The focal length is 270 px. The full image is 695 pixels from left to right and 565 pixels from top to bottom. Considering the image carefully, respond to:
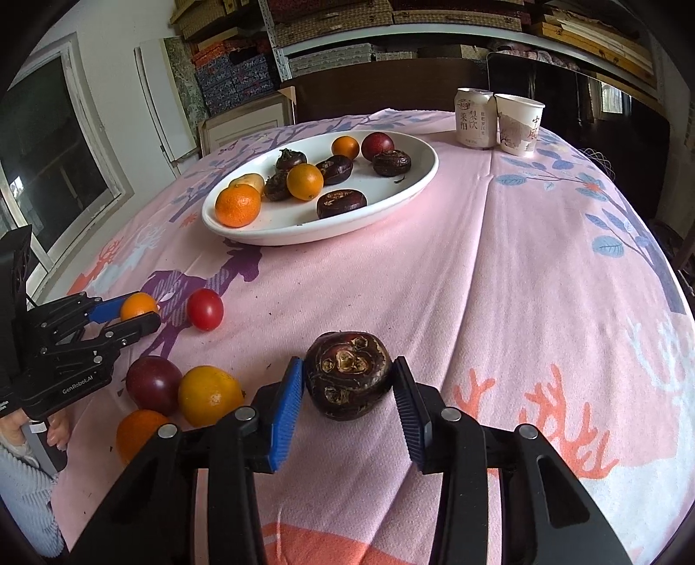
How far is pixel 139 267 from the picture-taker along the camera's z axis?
0.277 m

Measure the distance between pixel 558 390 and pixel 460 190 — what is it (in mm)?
206

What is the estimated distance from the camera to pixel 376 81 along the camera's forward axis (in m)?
0.850

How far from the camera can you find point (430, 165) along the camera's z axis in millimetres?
221

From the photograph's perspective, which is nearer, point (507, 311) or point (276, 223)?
point (507, 311)

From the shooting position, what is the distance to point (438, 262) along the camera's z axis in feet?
0.585

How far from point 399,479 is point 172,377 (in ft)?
0.439

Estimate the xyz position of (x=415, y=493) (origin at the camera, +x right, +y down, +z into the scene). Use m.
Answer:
(0.029, 0.085, 0.090)

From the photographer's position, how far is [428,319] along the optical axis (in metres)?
0.150

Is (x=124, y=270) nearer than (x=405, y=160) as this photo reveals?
No

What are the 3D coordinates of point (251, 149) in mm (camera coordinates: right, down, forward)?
(-213, -318, 490)

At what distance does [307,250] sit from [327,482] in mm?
167

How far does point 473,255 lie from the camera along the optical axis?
175mm

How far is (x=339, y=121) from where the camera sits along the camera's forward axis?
49.0cm

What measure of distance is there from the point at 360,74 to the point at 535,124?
0.964m

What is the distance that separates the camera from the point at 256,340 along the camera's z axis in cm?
16.5

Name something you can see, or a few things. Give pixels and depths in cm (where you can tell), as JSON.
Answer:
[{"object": "paper cup", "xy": [519, 124], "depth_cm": 24.2}, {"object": "dark water chestnut", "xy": [347, 373]}, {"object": "drink can", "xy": [474, 117], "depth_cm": 27.7}]
